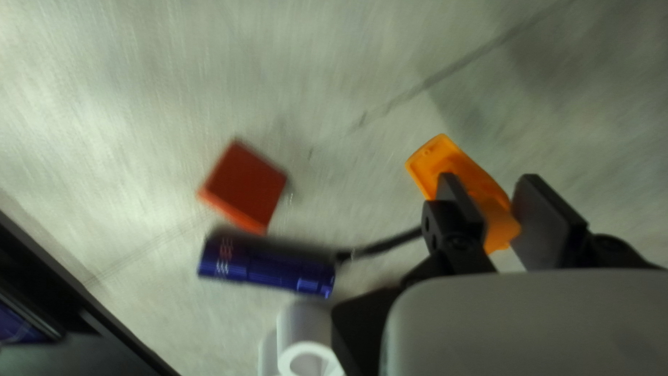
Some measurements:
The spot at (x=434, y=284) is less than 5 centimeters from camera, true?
no

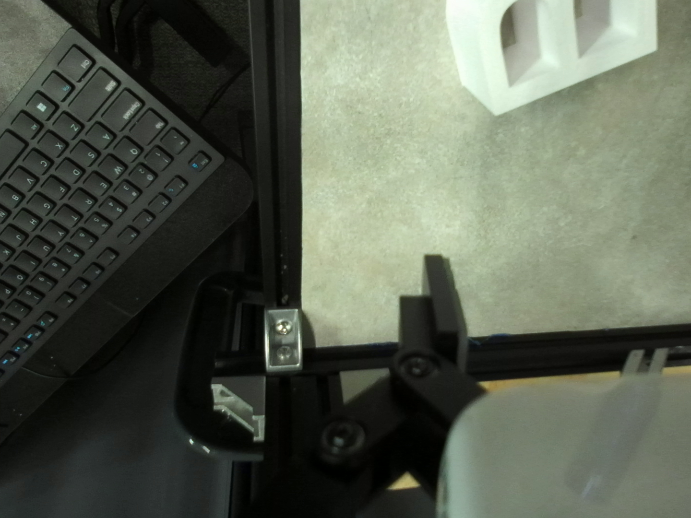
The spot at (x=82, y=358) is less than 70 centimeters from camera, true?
yes

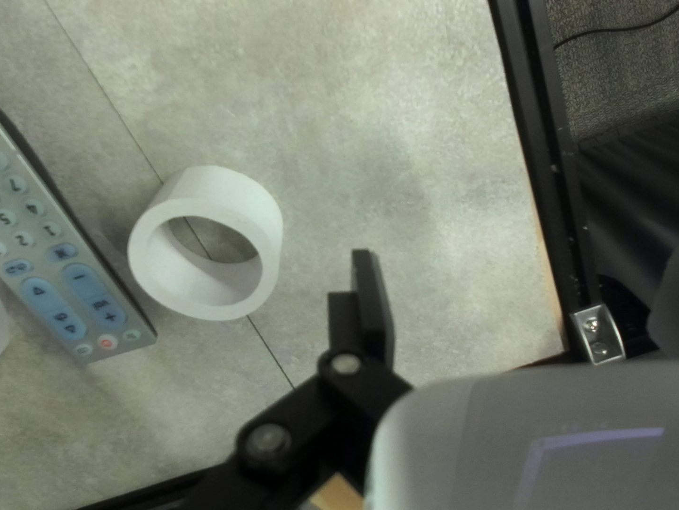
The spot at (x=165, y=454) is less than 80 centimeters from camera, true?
yes

